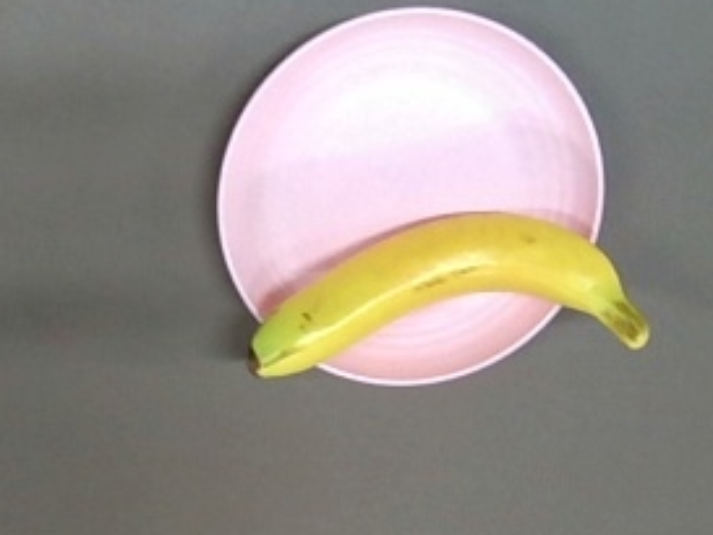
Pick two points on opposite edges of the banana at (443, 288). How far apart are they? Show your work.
True size ≈ 16.3 cm
Endpoints: (286, 301), (616, 275)
Apparent size = √((616 − 286)² + (301 − 275)²) = 331 px
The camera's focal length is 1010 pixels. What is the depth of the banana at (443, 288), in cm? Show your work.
Depth = focal length × true size / apparent size = 1010 × 16.3 / 331 = 49.7 cm
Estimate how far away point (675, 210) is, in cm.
54.2
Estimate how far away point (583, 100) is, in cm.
52.6
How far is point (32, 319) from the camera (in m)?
0.56
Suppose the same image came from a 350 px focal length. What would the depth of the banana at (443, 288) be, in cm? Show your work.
Depth = focal length × true size / apparent size = 350 × 16.3 / 331 = 17.2 cm
